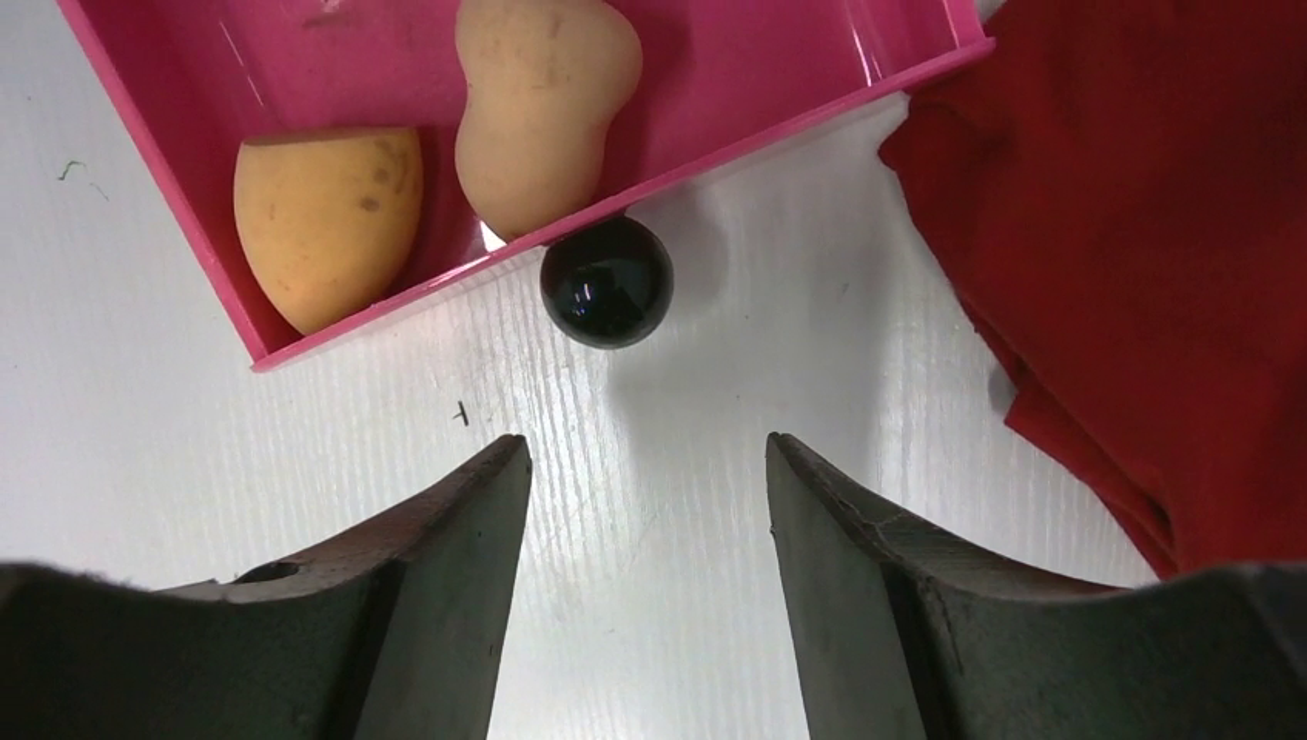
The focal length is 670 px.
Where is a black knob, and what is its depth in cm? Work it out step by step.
Position in the image: (606, 270)
Opposite edges: (548, 314), (667, 258)
Size in the image = sqrt((667 - 548)^2 + (314 - 258)^2) = 132 px
Real size: about 2.9 cm
Distance = focal length * real size / size in the image = 670 * 2.9 / 132 = 14.7 cm
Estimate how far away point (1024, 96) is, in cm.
13.6
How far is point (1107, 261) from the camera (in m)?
0.138
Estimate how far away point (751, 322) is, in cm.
17.3
